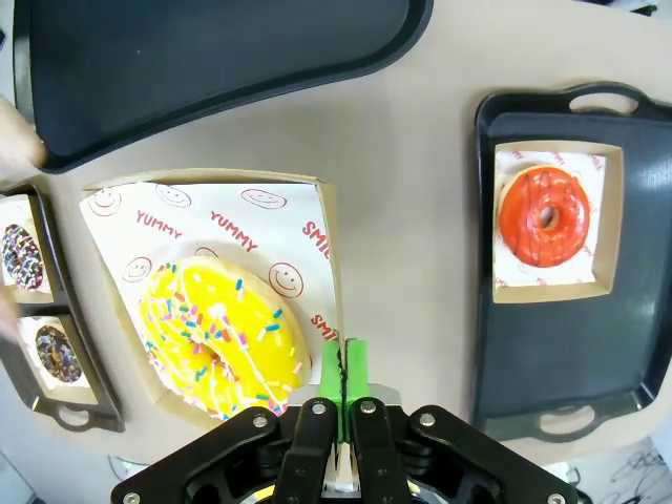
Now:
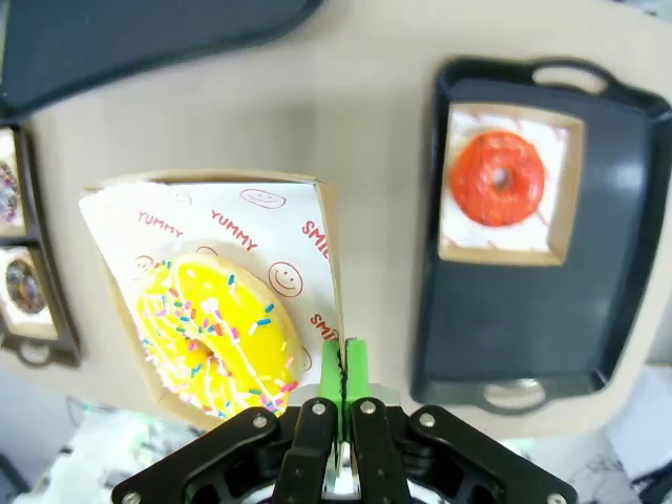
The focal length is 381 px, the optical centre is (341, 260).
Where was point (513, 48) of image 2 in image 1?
[547, 77]
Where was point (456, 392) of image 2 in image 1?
[511, 425]
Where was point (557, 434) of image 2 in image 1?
[606, 450]
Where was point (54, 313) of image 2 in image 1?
[90, 377]
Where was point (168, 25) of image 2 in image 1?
[185, 78]
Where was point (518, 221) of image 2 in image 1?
[567, 257]
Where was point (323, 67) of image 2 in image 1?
[357, 114]
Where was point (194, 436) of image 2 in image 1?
hidden
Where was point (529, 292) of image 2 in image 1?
[577, 321]
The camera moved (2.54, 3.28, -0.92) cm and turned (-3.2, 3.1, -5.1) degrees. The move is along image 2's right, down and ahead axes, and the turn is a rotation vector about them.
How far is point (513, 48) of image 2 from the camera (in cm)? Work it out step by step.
In image 1: (547, 77)
Lens distortion: too large to triangulate
Estimated depth ≈ 29.8 cm
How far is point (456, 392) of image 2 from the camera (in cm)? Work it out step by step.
In image 1: (511, 425)
Lens distortion: too large to triangulate
Estimated depth ≈ 43.2 cm
